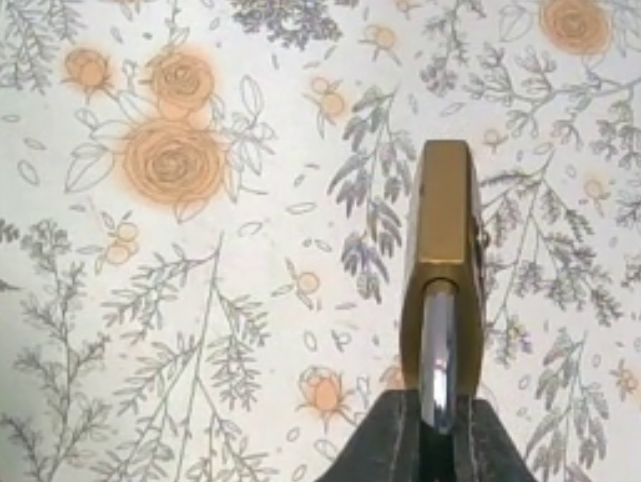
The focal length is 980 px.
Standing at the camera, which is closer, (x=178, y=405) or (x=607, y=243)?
(x=178, y=405)

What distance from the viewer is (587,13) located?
50.4 centimetres

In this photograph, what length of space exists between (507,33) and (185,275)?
0.206 metres

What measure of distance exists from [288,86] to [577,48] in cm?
15.3

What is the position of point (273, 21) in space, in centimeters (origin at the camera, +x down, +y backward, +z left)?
(-10.1, -46.7, 2.1)

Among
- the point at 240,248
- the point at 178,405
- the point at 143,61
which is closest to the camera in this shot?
the point at 178,405

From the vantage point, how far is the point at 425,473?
12.7 cm

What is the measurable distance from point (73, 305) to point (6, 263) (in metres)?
0.031

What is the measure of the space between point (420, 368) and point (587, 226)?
33.5cm

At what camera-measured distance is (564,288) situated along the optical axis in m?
0.433

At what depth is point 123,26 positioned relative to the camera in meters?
0.452

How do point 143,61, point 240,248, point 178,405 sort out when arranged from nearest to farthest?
point 178,405 → point 240,248 → point 143,61

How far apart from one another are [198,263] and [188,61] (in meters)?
0.098

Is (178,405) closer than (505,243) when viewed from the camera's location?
Yes

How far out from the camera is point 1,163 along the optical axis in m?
0.415

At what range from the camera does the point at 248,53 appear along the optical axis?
457mm

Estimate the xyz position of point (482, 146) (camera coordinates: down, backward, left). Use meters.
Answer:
(-0.044, -0.458, -0.077)

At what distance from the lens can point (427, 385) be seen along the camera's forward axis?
13.1 cm

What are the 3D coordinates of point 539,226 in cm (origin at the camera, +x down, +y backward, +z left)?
(-0.7, -44.5, -10.2)

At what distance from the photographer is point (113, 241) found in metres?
0.408

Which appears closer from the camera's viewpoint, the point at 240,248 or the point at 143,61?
the point at 240,248

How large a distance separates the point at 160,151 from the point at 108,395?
0.108m

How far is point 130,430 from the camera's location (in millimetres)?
377
